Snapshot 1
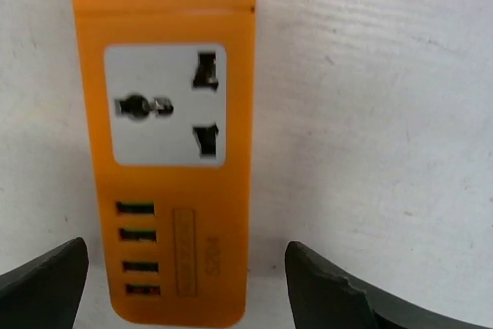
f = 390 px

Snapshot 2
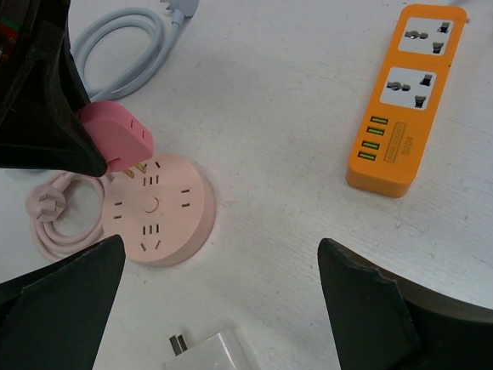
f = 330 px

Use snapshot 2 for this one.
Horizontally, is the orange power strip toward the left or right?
right
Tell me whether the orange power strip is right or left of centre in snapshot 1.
left
